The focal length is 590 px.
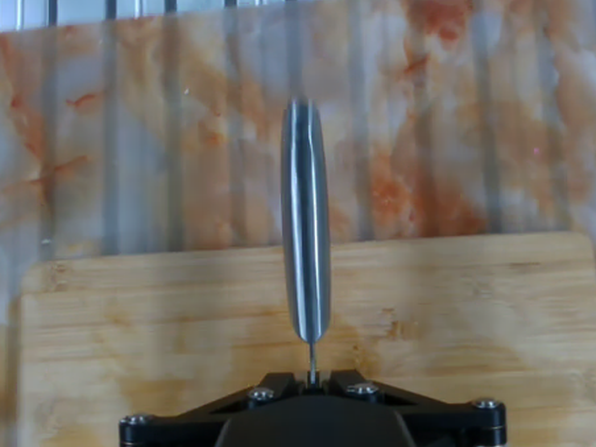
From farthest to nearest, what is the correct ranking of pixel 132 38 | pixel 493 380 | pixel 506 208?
pixel 132 38 → pixel 506 208 → pixel 493 380

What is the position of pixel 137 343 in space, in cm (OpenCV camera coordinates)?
(-9.2, 6.9, 34.6)

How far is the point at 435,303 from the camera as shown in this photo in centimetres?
33.9

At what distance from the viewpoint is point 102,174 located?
38.0cm

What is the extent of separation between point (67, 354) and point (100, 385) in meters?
0.03

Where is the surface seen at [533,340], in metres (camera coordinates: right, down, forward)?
(0.133, 0.066, 0.333)

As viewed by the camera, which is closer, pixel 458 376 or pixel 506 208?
pixel 458 376

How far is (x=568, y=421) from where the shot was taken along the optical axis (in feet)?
1.06

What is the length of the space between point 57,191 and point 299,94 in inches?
6.47

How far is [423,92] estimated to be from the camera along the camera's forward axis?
0.38 m

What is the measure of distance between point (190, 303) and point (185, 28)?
178 mm

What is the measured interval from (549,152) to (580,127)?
2.6cm

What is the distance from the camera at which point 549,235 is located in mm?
342

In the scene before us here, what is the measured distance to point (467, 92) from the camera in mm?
373

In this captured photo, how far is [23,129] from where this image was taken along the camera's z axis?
0.39 m

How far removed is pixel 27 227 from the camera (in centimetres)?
37.8

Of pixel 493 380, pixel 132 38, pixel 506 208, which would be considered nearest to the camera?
pixel 493 380

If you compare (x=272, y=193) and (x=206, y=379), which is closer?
(x=206, y=379)

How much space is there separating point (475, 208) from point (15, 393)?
299mm

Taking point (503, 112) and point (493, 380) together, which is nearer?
point (493, 380)

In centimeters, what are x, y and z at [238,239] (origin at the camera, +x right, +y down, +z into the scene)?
(-3.7, 1.0, 36.9)

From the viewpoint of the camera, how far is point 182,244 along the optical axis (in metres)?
0.37

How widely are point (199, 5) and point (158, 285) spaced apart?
0.18 m
